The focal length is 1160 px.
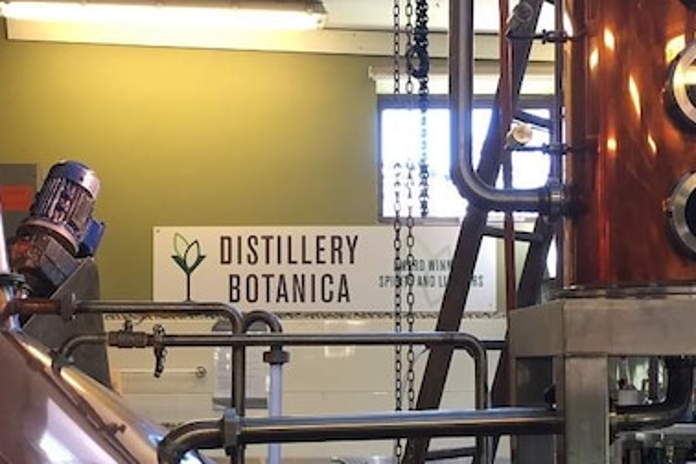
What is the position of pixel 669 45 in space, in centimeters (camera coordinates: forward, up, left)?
(174, 28, -48)

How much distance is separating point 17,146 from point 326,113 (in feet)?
5.10

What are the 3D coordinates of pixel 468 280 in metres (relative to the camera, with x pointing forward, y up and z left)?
(2.64, -0.11, -0.27)

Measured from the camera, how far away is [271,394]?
2.78 m

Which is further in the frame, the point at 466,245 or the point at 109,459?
the point at 466,245

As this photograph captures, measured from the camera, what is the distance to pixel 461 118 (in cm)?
192

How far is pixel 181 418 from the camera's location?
554 centimetres

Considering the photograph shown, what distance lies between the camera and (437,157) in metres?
5.91

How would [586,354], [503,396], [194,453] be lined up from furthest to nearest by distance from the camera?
[503,396] > [194,453] > [586,354]

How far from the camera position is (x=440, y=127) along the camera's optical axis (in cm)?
608

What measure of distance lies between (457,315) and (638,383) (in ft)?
7.45

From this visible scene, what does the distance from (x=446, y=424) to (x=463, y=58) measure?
1.98 ft

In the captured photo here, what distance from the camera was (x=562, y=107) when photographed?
1919mm

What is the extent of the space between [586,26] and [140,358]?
4154 mm

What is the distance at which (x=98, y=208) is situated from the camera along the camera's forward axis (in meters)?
5.71

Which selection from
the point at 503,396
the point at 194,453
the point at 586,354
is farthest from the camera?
the point at 503,396

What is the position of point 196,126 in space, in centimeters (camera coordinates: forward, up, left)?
(587, 53, 77)

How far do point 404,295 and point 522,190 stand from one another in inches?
149

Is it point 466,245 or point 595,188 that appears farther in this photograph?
point 466,245

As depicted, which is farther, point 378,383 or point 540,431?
point 378,383

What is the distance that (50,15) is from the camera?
17.8ft

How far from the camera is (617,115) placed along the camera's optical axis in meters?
1.77

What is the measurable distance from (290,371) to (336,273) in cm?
54
